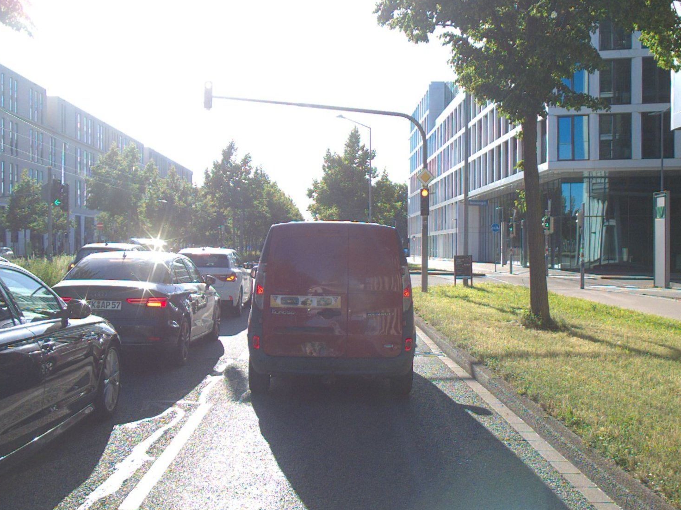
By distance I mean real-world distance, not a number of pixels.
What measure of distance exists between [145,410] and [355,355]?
2072 mm

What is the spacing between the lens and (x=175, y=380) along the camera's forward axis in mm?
8624

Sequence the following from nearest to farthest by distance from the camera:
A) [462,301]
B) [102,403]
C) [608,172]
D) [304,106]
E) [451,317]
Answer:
[102,403], [451,317], [462,301], [304,106], [608,172]

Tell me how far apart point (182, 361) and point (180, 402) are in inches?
81.8

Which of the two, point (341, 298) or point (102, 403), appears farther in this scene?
point (341, 298)

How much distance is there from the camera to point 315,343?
7.46 meters

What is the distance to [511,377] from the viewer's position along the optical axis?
8.39 meters

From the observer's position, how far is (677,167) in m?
47.9

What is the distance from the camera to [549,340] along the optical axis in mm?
11492

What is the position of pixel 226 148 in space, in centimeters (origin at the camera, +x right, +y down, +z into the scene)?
(-1067, -956, 6983)

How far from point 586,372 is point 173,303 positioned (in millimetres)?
4973

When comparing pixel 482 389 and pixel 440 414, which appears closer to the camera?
pixel 440 414

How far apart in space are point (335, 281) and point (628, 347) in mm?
5329

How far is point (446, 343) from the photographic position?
1174 cm

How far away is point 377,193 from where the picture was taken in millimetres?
66619

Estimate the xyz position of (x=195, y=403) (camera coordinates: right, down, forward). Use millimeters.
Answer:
(-1401, 1370, 7233)

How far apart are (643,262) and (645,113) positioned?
1045 cm

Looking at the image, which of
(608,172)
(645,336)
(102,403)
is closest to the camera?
(102,403)

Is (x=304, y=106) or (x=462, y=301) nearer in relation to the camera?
(x=462, y=301)

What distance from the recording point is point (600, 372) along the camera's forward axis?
8.49 meters

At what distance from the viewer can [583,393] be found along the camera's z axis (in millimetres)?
7267

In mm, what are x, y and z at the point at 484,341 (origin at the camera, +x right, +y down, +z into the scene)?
(2143, 1226, 11111)

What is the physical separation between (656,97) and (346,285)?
4669cm
